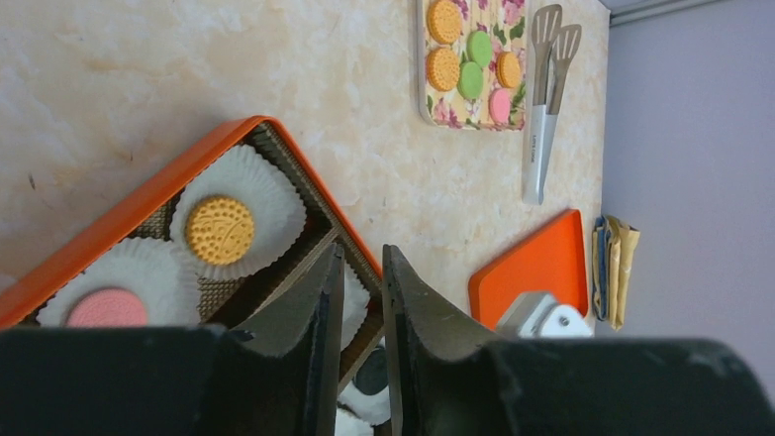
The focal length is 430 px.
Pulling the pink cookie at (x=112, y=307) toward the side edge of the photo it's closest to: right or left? left
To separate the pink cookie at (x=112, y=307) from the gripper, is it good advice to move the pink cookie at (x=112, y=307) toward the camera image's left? yes
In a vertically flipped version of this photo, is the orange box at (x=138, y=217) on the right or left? left
